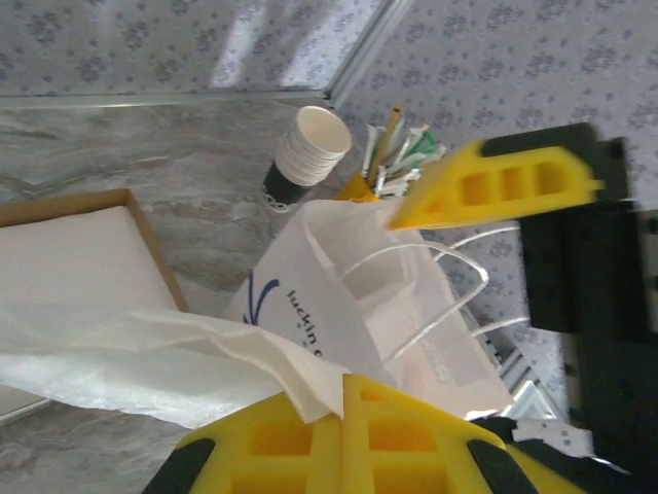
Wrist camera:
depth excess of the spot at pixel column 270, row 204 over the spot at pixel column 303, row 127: 0.115 m
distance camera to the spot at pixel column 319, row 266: 0.324 m
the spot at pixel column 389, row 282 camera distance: 0.353 m
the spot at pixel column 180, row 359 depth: 0.099 m
